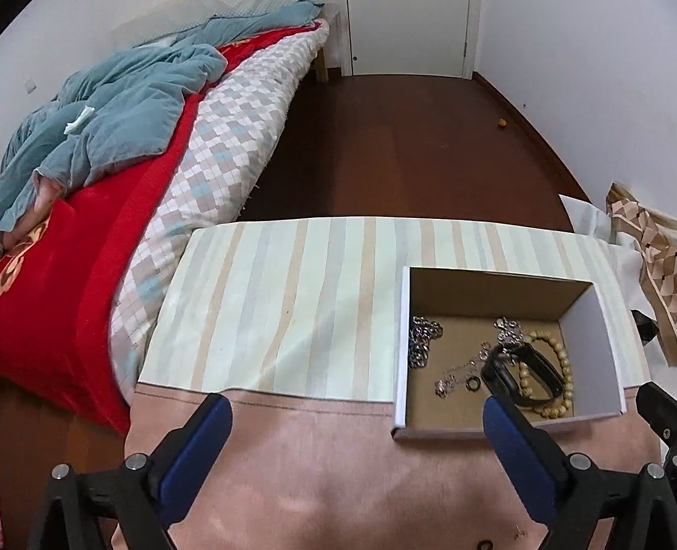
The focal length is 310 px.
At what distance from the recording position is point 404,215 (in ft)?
3.301

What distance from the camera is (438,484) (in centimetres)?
19.6

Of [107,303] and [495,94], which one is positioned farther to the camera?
[495,94]

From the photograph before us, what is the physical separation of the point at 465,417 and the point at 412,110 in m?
1.641

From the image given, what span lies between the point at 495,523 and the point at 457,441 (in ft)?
0.276

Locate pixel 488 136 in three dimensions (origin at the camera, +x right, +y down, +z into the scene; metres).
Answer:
(0.727, -0.707, 1.309)

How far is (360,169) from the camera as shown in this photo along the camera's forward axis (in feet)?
3.858

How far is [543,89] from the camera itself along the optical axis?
1.051 metres

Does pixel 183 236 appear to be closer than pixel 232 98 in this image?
Yes

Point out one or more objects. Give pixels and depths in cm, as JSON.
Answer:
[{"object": "bed", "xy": [118, 178], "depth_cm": 42.8}]

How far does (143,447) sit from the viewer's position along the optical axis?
22.6 centimetres

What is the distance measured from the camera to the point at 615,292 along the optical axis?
10.80 inches

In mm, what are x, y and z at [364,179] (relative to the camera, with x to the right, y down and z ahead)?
(94, -361, 1136)

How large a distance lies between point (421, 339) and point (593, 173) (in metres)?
1.159

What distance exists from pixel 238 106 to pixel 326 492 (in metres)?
0.694

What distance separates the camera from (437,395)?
0.240 meters

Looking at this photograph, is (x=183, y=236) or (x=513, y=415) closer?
(x=513, y=415)

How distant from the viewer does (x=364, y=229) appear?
357mm
